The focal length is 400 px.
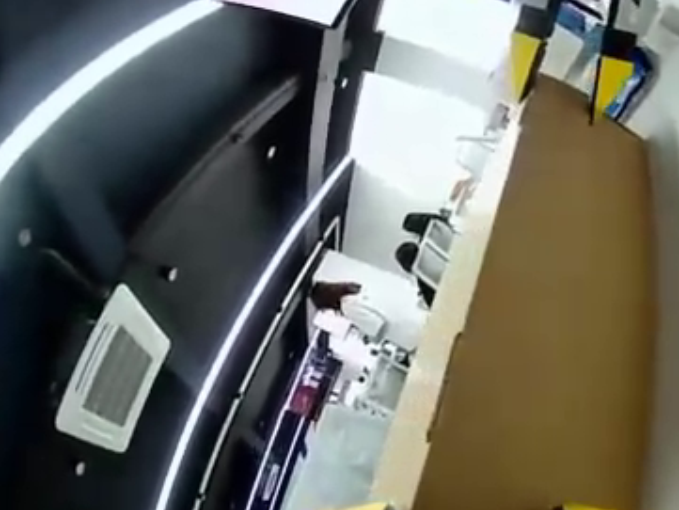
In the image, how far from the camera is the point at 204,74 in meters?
2.642

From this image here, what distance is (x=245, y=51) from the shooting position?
2957mm

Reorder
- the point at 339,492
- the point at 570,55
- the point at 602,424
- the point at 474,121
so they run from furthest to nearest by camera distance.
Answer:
the point at 474,121
the point at 339,492
the point at 570,55
the point at 602,424

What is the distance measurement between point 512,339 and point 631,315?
7.2 cm

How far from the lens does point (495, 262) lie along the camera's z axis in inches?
5.57

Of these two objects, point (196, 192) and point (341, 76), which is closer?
point (196, 192)

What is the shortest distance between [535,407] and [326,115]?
16.539 feet

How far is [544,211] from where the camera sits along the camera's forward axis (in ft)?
0.525

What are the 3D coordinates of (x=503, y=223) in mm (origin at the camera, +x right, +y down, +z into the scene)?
(66, -15, 152)

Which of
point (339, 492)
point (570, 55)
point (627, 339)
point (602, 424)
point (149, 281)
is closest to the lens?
point (602, 424)

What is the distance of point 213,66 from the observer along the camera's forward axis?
2693mm

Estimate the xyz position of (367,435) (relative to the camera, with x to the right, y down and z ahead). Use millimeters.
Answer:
(65, 529, 1087)

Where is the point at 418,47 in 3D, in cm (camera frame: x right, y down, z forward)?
(73.3, -251.9, 425.9)

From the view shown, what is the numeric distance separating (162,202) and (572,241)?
10.000 feet

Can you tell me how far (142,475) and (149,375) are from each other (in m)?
1.132

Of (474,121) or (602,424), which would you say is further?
(474,121)

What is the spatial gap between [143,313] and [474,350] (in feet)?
9.233

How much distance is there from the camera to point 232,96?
309.4 cm

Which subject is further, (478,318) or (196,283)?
(196,283)

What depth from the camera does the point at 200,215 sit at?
3320 mm

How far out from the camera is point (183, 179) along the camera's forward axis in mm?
2936

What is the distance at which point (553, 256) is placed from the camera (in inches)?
5.81

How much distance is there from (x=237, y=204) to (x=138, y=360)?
5.916 feet
